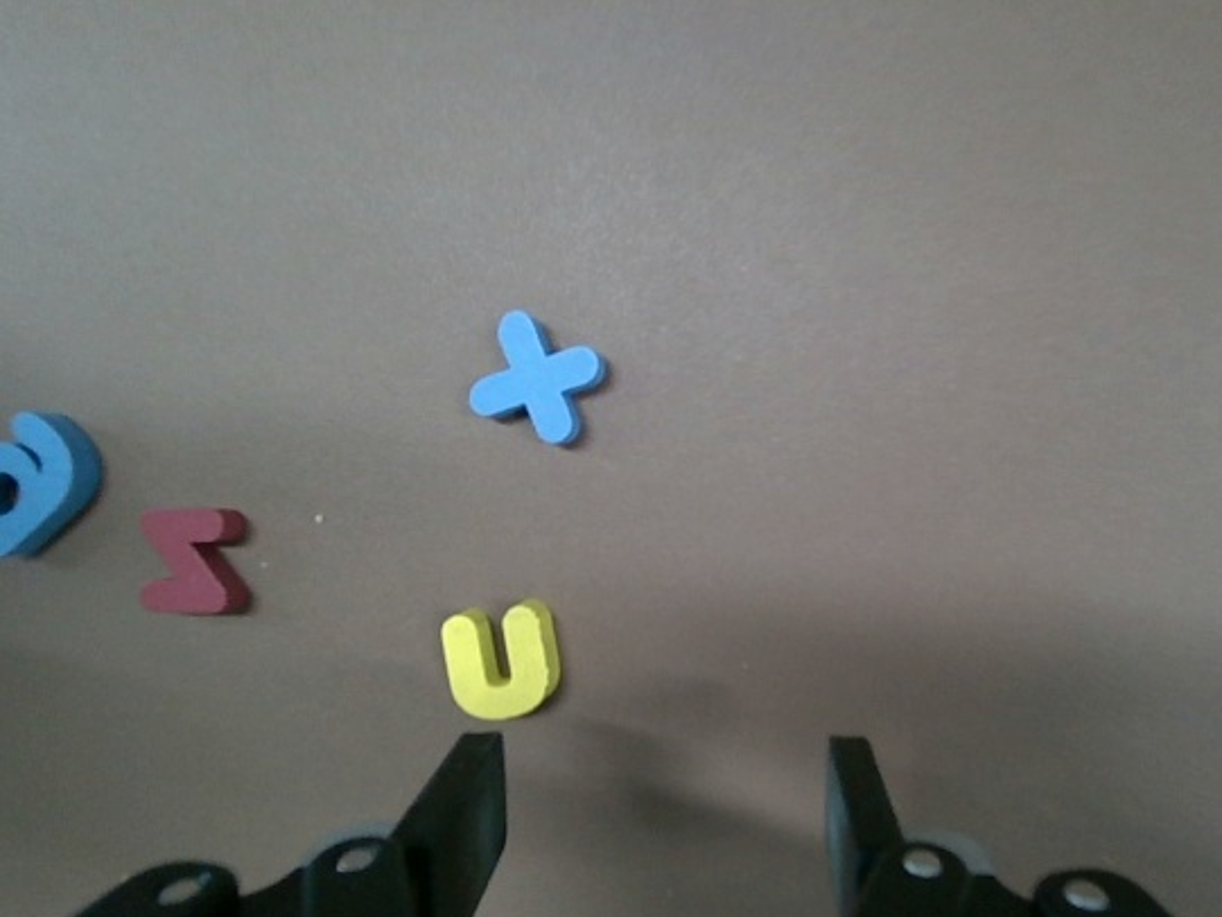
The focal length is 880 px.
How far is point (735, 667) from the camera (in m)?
0.194
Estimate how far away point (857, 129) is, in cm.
19.1
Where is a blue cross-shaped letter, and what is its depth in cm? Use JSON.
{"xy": [538, 378], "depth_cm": 19.0}
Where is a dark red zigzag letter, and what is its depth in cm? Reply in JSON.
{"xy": [195, 563], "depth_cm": 20.0}
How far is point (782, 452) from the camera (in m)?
0.193
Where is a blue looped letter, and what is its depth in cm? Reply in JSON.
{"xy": [39, 482], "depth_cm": 20.5}
